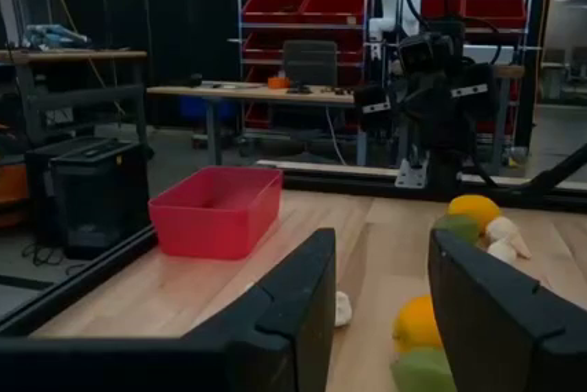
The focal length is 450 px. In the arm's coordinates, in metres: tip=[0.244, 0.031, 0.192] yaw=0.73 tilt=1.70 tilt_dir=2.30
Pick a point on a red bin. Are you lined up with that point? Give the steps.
Red bin: pixel (215, 212)
Where the gripper would land, going straight down: below the picture
Offset right in the picture ~ -0.161 m
Offset up in the picture ~ 0.390 m
Picture right, in the arm's axes = (cos(yaw), sin(yaw)) = (cos(0.73), sin(0.73)) = (0.745, 0.667)
Picture up, in the arm's axes = (-sin(yaw), cos(yaw)) = (-0.667, 0.745)
Move = offset right * picture right + offset up * picture up = -0.161 * (0.745, 0.667) + 0.390 * (-0.667, 0.745) = (-0.380, 0.183) m
Goal = tip + move = (0.244, 0.031) + (-0.380, 0.183) = (-0.136, 0.214) m
Distance to move = sqrt((-0.380)**2 + 0.183**2) = 0.422 m
Lined up (within 0.02 m)? 0.422 >= 0.02, so no
